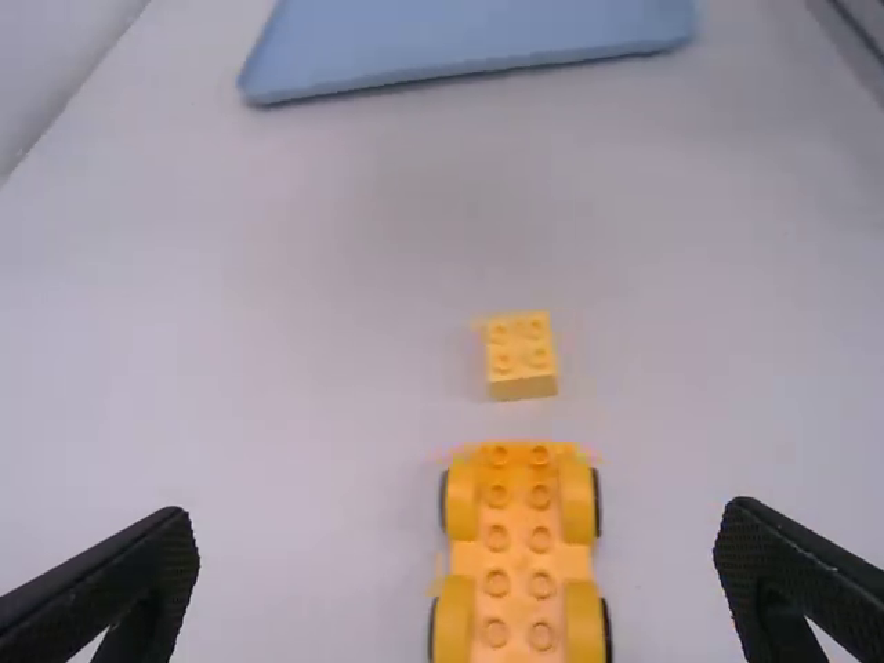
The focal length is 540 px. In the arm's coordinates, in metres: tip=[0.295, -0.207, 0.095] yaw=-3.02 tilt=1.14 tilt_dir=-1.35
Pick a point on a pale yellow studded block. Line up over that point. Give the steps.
Pale yellow studded block: pixel (520, 351)
Going straight down, the gripper lands at: (528, 638)
Error right in the image: about 0.007 m
Error up in the image: about 0.120 m
Image right, in the arm's axes = (cos(yaw), sin(yaw)) = (cos(-3.02), sin(-3.02)) = (-0.993, -0.121)
Image up, in the arm's axes = (-sin(yaw), cos(yaw)) = (0.121, -0.993)
Move = error right * image right + error up * image up = 0.007 * (-0.993, -0.121) + 0.120 * (0.121, -0.993) = (0.008, -0.120) m
New position = tip + move = (0.295, -0.207) + (0.008, -0.120) = (0.303, -0.327) m
Distance to move = sqrt(0.008^2 + (-0.120)^2) = 0.120 m
Lined up already (within 0.02 m)? 0.120 >= 0.02, so no
